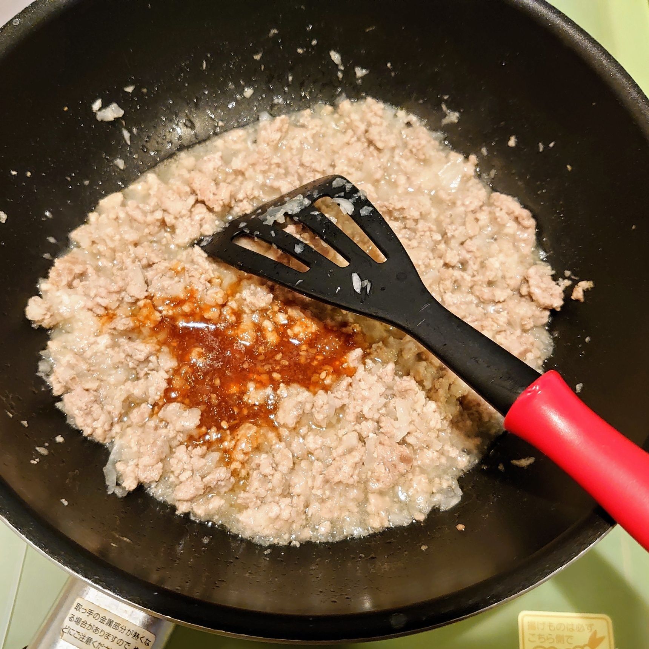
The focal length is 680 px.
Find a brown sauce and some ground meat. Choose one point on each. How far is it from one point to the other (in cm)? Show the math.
Brown sauce: pixel (243, 362), depth ~ 26.3 cm
Ground meat: pixel (318, 422), depth ~ 26.0 cm
Offset in the image plane ~ 3.7 cm
Depth offset = 26.3 - 26.0 = 0.3 cm
Total distance = sqrt(offset in the image plane**2 + depth offset**2) = sqrt(3.7**2 + 0.3**2) = 3.7 cm
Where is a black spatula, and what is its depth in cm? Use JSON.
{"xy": [368, 282], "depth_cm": 24.2}
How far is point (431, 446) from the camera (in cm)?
25.8
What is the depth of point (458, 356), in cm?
22.5
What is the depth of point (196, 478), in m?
0.249
